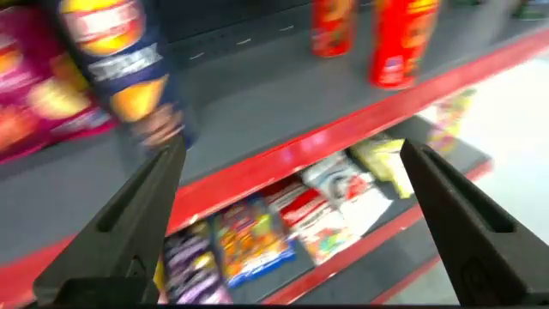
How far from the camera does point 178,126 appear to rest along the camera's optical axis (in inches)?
12.38

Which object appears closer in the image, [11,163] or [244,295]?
[11,163]

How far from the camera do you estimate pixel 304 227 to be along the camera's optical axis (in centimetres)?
68.9

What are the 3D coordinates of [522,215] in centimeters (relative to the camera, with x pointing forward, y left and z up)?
(129.3, -114.3, -25.9)

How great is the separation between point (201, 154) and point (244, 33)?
33.4 cm

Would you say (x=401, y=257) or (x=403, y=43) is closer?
(x=403, y=43)

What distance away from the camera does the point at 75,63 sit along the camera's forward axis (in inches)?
16.91

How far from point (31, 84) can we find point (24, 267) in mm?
230

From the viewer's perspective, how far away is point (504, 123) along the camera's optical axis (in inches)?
68.36

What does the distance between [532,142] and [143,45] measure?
2125 mm

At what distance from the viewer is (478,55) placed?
445 mm

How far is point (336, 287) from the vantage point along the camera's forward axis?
100.2 cm

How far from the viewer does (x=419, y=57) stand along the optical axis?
460mm

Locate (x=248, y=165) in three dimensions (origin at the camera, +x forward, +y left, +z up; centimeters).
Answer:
(31.9, 3.2, -0.6)

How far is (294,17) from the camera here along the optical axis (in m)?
0.587

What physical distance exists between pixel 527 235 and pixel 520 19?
67.7 cm

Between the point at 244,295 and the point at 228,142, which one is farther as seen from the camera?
the point at 244,295

